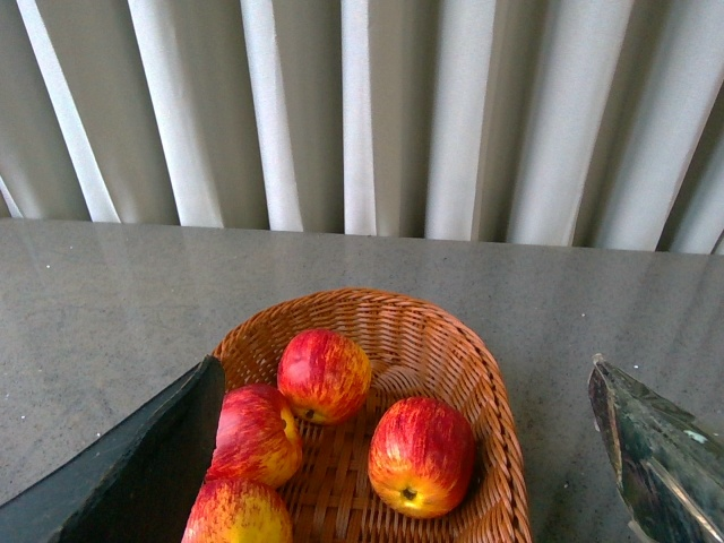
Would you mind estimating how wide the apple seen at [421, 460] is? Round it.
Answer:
About 7 centimeters, judging by the image.
